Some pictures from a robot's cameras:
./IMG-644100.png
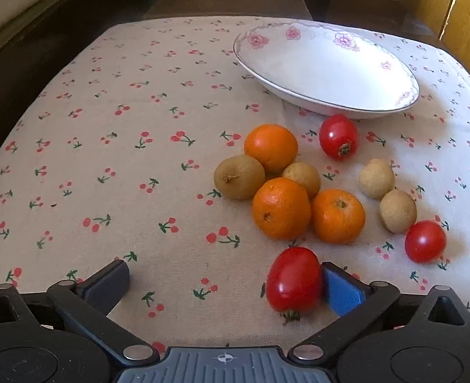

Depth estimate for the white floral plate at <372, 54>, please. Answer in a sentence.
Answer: The depth of the white floral plate at <372, 54> is 0.281 metres.
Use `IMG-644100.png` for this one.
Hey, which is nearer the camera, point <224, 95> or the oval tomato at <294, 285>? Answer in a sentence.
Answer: Depth-wise, of point <224, 95> and the oval tomato at <294, 285>, the nearer is the oval tomato at <294, 285>.
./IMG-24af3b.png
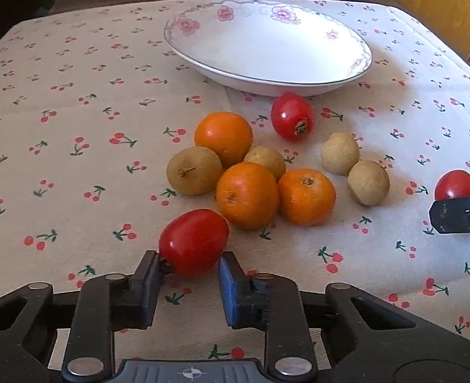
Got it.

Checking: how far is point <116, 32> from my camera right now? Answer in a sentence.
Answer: The distance between the lens and point <116, 32> is 0.353 metres.
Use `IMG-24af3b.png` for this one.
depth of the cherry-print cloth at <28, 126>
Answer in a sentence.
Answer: Looking through the camera, the cherry-print cloth at <28, 126> is about 0.229 metres away.
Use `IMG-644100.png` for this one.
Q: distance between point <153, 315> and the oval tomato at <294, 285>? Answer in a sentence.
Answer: Point <153, 315> and the oval tomato at <294, 285> are 0.075 metres apart.
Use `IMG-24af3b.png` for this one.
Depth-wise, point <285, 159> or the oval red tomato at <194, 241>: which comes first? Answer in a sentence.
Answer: Looking at point <285, 159> and the oval red tomato at <194, 241>, the camera sits closer to the oval red tomato at <194, 241>.
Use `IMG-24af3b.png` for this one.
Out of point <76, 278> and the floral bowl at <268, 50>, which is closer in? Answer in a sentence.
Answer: In the comparison between point <76, 278> and the floral bowl at <268, 50>, the closer to the camera is point <76, 278>.
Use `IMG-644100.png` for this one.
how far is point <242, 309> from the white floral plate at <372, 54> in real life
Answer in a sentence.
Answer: The actual distance between the white floral plate at <372, 54> and point <242, 309> is close to 0.305 metres.
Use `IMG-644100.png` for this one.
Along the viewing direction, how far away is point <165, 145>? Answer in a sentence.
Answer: The range from the camera to point <165, 145> is 0.212 metres.
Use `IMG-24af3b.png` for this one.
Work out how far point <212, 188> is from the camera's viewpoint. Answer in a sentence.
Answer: Point <212, 188> is at a depth of 0.197 metres.
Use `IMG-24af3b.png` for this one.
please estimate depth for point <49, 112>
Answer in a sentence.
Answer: From where the picture was taken, point <49, 112> is about 0.241 metres away.
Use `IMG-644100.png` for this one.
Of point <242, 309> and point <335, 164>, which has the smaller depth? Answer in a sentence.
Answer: Measured from the camera, the closer of point <242, 309> and point <335, 164> is point <242, 309>.
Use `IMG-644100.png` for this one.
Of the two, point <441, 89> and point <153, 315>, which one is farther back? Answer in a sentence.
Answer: Measured from the camera, the farther of point <441, 89> and point <153, 315> is point <441, 89>.
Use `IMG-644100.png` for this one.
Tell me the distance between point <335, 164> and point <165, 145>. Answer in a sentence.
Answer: The straight-line distance between point <335, 164> and point <165, 145> is 0.129 metres.
